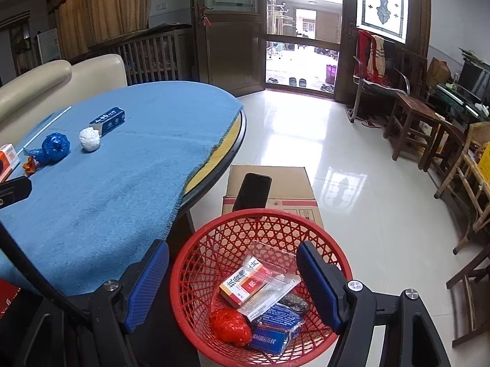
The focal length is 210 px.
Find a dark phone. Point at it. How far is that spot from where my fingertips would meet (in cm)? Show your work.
Where the fingertips would meet: at (232, 243), depth: about 12.9 cm
Dark phone: at (255, 188), depth: about 54.8 cm
Forward = object depth - fingertip depth = 54.8 - 12.9 = 41.9 cm
Right of the fingertips: about 6.1 cm
Down from the fingertips: about -2.7 cm
Straight-line distance = sqrt(forward^2 + right^2 + down^2) = sqrt(41.9^2 + 6.1^2 + (-2.7)^2) = 42.4 cm
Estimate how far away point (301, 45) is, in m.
2.24
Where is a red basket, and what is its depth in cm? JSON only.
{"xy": [212, 254], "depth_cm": 32.9}
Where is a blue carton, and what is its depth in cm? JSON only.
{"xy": [114, 117], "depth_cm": 45.1}
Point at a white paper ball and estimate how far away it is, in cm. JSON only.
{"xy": [88, 136], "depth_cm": 38.0}
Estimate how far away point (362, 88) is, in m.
1.55
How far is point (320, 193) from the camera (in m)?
1.15
